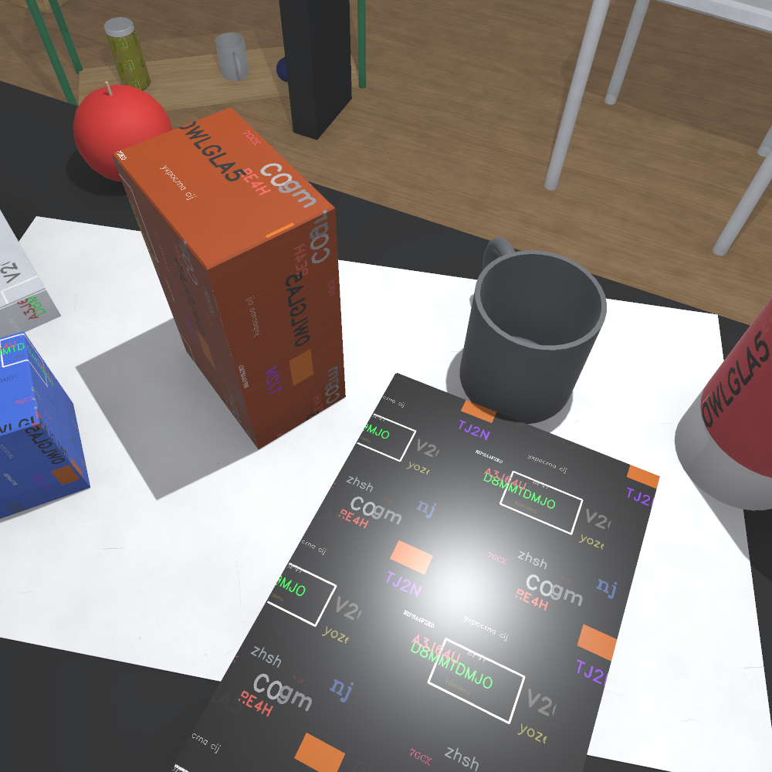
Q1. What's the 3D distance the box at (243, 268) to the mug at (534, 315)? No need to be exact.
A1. 220 mm

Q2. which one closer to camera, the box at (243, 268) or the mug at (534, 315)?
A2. the box

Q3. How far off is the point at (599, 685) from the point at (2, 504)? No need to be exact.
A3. 328 mm

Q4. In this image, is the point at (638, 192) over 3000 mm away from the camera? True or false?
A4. false

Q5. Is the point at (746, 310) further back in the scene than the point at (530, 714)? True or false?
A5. true

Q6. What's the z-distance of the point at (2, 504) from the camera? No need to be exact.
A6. 370 mm

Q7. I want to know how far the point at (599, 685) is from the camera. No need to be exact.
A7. 320 mm

